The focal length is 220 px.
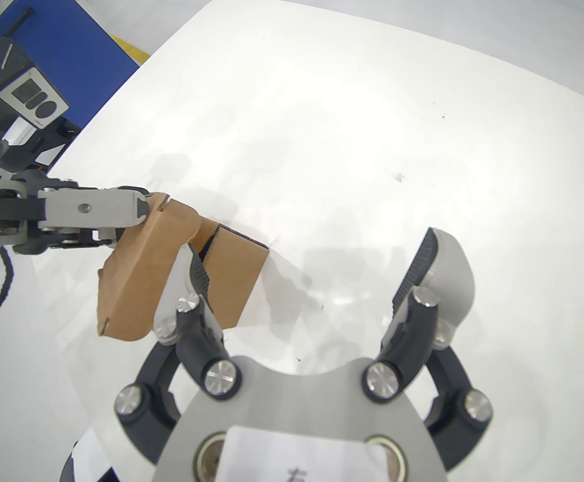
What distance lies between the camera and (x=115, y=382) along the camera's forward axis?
0.217 meters

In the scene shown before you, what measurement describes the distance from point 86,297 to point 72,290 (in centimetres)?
3.6

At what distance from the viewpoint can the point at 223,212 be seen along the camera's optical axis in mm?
247

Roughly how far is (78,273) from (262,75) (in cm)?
37.6

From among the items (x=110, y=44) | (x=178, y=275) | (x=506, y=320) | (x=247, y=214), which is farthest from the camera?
(x=110, y=44)

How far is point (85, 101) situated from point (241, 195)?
1234mm

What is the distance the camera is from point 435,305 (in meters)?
0.075

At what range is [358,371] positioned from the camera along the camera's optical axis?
0.191ft

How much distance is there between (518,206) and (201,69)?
0.452 m

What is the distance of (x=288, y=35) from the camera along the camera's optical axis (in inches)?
12.39

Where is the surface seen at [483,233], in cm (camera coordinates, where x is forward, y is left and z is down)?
(17.7, -15.2, 0.4)

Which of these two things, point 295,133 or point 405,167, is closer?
point 405,167

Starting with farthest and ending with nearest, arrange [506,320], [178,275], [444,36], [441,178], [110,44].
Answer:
[444,36] → [110,44] → [441,178] → [506,320] → [178,275]

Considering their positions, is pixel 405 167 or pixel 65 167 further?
pixel 65 167

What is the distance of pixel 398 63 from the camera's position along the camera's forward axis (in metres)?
0.250

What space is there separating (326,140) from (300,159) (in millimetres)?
35

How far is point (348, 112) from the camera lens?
24.6 centimetres

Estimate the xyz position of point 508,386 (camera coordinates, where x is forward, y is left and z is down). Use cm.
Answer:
(14.3, -14.8, 11.1)

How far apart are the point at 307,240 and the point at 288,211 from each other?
3.8 cm

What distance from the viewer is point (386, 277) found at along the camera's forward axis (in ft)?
0.609

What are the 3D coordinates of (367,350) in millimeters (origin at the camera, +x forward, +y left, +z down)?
(173, -56, 96)

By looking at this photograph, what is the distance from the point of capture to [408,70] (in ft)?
0.799

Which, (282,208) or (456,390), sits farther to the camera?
(282,208)
